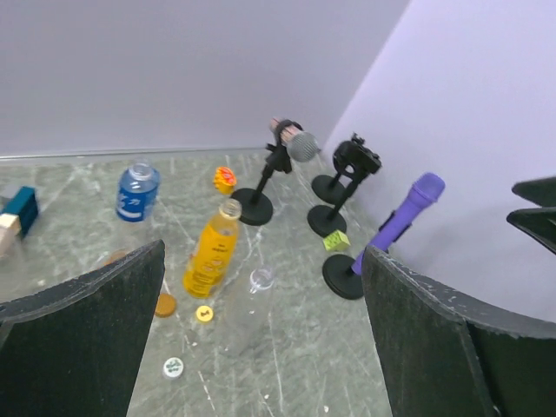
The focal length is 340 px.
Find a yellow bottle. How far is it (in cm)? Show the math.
Position in the image: (211, 256)
Edge pixels: (197, 241), (232, 255)
Apparent size = √((232 - 197)² + (255 - 241)²) = 38 px
Actual size ≈ 5.8 cm
Distance from the camera = focal length × actual size / apparent size = 340 × 5.8 / 38 = 51.9 cm
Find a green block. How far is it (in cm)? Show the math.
Position in the image: (336, 241)
Edge pixels: (325, 247), (346, 236)
Apparent size = √((346 - 325)² + (247 - 236)²) = 24 px
Actual size ≈ 5.8 cm
Distance from the camera = focal length × actual size / apparent size = 340 × 5.8 / 24 = 82.2 cm
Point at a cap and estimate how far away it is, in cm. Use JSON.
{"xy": [172, 369], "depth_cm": 51.5}
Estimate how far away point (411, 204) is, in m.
0.579
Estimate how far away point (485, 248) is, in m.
0.770
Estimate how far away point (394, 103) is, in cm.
89.9
